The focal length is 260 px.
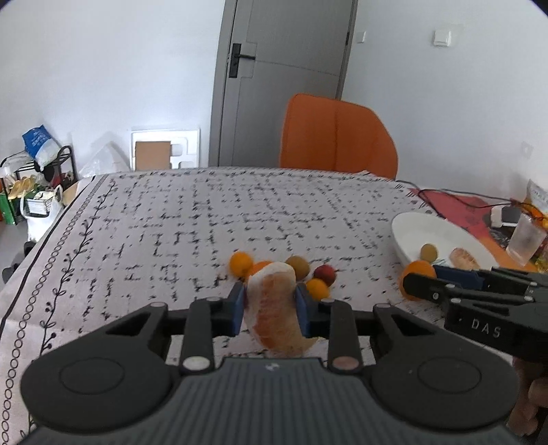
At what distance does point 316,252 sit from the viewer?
308 millimetres

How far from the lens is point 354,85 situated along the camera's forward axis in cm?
146.4

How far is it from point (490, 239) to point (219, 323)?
654 mm

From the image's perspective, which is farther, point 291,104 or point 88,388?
point 291,104

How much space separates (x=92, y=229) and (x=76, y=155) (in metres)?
1.65

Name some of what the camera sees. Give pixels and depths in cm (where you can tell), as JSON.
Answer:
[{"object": "peeled pomelo wedge", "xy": [276, 308], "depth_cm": 13.9}, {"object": "plastic cup", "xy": [525, 240]}]

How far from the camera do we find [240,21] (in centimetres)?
117.6

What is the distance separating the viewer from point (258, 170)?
0.51m

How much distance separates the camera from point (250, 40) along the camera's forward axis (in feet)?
4.17

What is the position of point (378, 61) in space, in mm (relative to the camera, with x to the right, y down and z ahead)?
(639, -1004, 1189)

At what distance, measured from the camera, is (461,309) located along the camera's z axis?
11.6 cm

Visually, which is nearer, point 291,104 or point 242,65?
point 291,104

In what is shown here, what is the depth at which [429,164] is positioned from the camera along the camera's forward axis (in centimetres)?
98.7

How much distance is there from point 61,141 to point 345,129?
180.6 cm

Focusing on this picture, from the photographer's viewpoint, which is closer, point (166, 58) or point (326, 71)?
point (166, 58)

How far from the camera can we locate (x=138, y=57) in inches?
45.21

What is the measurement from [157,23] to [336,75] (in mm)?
1264

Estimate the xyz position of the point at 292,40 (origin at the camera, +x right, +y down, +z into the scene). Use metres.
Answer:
(0.134, -1.230, 1.327)
